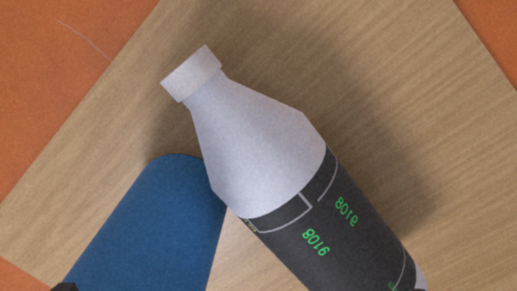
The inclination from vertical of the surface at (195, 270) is 0°.
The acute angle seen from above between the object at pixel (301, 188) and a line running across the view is 52°.
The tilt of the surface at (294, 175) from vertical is 58°.
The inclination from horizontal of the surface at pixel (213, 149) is 35°.
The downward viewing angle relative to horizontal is 62°.
